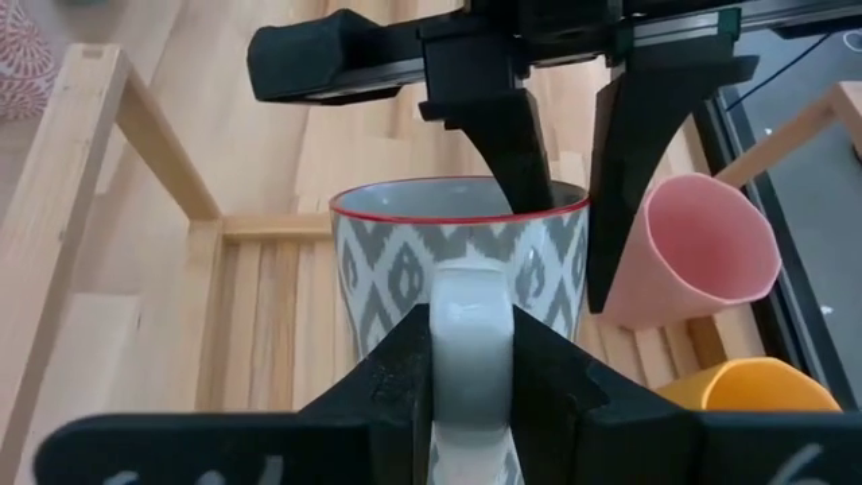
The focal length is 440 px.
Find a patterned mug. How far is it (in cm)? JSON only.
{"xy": [418, 222], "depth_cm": 11.4}
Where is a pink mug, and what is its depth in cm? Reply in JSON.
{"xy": [702, 257], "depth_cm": 30.5}
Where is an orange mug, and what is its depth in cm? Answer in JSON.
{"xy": [749, 384], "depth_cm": 24.9}
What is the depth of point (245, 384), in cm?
28.6
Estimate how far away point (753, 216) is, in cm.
27.8
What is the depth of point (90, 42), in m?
0.388
